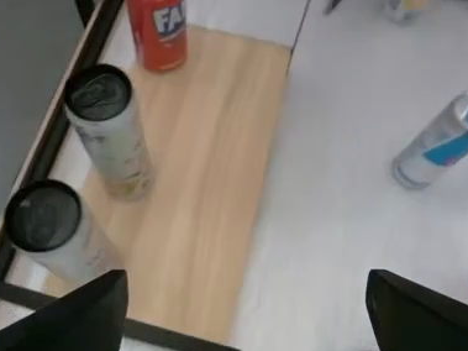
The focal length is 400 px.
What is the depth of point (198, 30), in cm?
53.0
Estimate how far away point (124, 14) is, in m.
0.587
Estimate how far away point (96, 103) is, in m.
0.303
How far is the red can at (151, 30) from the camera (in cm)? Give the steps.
Real size ≈ 6.1 cm
Edges: (131, 32), (185, 29)
Size in pixels = √((185 - 131)² + (32 - 29)²) = 54 px
Distance = focal length · real size / size in pixels = 400 · 6.1 / 54 = 45.2 cm
